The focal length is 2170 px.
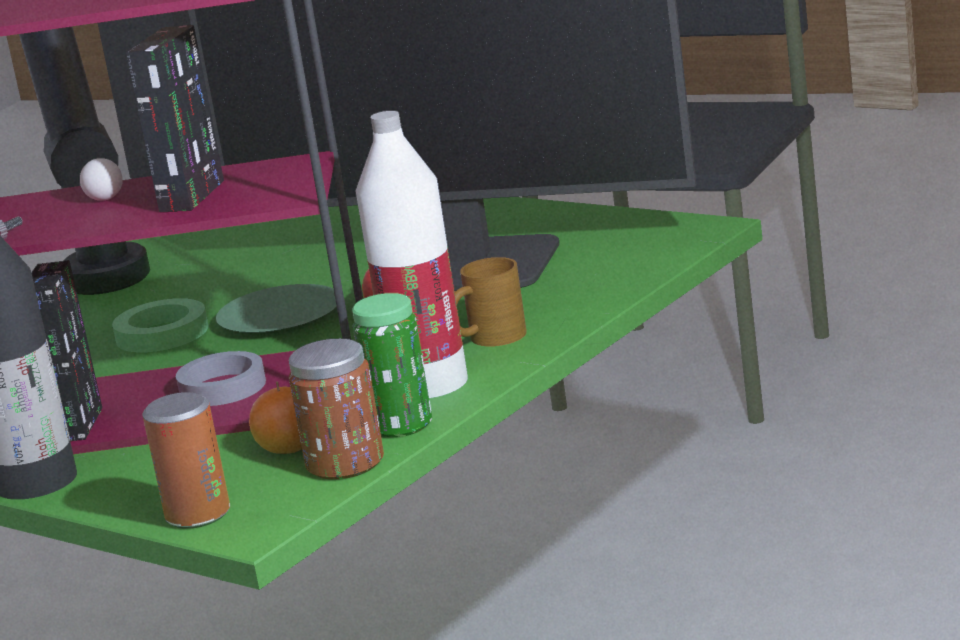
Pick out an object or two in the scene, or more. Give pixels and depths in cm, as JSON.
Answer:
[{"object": "bottle", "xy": [411, 248], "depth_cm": 231.5}, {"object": "plate", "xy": [277, 308], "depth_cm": 270.0}]

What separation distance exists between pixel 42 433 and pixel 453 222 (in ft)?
2.239

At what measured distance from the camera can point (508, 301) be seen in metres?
2.476

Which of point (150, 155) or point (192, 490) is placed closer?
point (192, 490)

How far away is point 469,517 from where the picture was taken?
3618 mm

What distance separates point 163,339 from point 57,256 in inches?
106.78

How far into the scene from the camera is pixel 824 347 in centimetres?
407.1

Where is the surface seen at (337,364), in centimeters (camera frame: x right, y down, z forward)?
(-14.2, 4.4, 216.8)

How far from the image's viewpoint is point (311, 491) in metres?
2.196

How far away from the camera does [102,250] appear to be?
9.385 ft

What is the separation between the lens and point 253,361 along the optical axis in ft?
8.072

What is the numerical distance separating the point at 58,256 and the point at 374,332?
3151 mm

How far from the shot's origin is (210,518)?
84.72 inches

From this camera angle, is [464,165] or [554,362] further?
[464,165]

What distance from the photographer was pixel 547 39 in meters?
2.606

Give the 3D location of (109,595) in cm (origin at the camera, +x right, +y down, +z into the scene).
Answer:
(-60.3, 44.9, 354.0)

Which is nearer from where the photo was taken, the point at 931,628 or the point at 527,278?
the point at 527,278

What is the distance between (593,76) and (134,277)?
0.688 m
